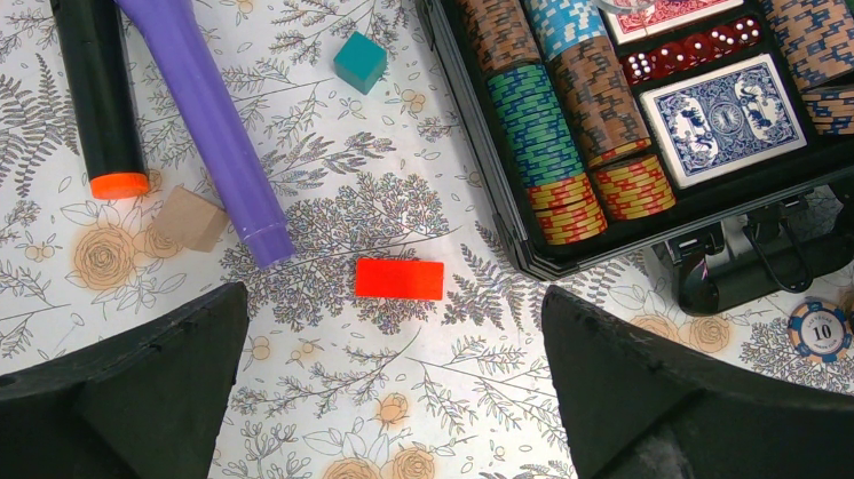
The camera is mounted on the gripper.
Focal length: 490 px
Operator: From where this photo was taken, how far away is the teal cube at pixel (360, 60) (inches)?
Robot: Somewhere near 12.3 inches.
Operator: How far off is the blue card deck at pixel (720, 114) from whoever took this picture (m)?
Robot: The depth is 0.311 metres.
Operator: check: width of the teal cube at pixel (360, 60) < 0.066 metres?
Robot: yes
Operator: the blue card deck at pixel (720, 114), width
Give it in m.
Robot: I'd estimate 0.065 metres.
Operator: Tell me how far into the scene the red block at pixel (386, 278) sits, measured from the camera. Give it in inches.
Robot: Maybe 12.1 inches.
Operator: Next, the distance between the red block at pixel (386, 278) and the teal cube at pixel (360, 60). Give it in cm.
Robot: It comes to 13.9 centimetres.
